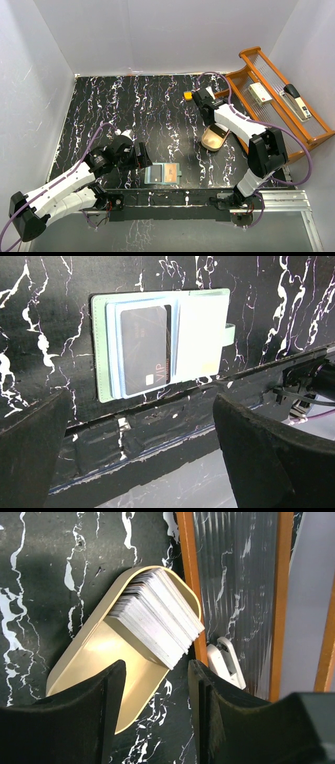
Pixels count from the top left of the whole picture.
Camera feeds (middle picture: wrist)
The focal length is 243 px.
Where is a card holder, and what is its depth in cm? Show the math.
Position in the image: (203, 334)
Opposite edges: (160, 291), (168, 383)
Apparent size = √((168 − 160)² + (383 − 291)²) = 92 px
Actual size ≈ 9.7 cm
Depth = focal length × actual size ÷ apparent size = 243 × 9.7 ÷ 92 = 25.6 cm
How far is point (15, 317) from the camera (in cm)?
18.3
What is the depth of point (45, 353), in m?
0.203
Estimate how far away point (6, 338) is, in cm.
18.5
